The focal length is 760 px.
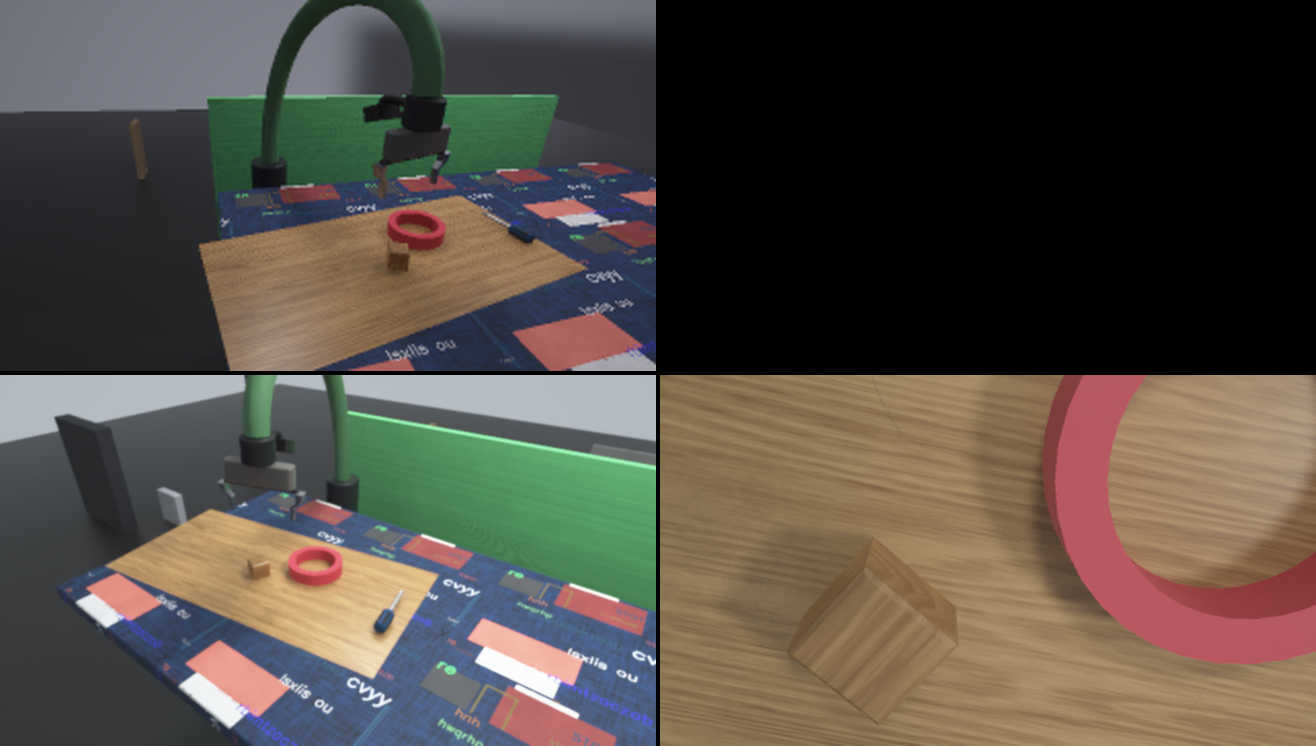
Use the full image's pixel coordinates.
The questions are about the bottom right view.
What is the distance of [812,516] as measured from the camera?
0.692 feet

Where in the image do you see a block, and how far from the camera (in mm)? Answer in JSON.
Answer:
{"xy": [876, 633], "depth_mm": 189}

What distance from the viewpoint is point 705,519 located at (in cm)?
20.9

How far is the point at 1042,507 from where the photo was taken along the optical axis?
214mm

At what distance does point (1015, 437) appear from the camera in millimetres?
208

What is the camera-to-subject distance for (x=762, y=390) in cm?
20.0

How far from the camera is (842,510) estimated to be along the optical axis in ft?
0.692

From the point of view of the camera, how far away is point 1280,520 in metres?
0.220

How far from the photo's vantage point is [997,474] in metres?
0.211

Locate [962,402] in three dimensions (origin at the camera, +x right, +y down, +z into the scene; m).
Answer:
(-0.007, -0.042, 0.205)
